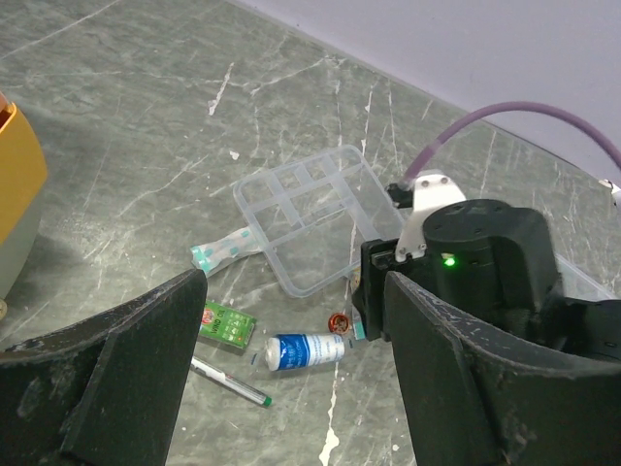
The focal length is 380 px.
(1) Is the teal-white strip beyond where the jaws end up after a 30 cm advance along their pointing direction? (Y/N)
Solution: N
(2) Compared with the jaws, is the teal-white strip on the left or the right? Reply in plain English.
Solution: Left.
